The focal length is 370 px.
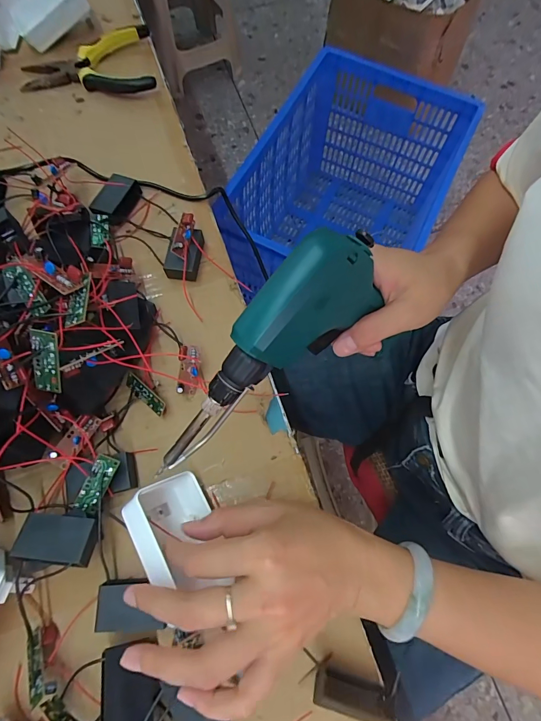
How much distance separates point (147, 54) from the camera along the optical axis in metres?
0.469

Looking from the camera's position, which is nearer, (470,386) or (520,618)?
(520,618)

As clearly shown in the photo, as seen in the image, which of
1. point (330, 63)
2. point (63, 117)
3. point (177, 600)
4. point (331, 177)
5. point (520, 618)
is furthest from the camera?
point (331, 177)

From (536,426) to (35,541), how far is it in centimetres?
33.8

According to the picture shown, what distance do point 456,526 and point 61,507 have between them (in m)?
0.359

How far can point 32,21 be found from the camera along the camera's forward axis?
45.7cm

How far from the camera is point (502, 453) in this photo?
25.9cm

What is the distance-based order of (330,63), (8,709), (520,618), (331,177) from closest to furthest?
1. (520,618)
2. (8,709)
3. (330,63)
4. (331,177)

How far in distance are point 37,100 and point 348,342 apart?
471mm

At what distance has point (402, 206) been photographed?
1.296 metres

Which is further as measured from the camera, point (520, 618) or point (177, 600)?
point (520, 618)

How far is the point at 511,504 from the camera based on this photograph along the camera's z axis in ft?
0.796

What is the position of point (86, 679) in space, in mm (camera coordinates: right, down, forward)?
(-128, 222, 256)

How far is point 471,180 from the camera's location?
4.542 ft

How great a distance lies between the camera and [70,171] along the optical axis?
0.371 metres

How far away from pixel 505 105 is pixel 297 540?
1953 millimetres

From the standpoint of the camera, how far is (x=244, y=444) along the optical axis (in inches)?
12.37

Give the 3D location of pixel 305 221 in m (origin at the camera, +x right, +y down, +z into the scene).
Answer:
(0.123, -0.482, 1.285)

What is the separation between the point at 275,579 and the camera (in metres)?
0.200

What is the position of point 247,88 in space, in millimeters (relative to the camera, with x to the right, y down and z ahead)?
(-91, -1079, 1473)

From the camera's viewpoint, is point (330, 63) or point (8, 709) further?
point (330, 63)

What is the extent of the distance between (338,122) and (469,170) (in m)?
0.575

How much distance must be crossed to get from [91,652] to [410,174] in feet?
4.509
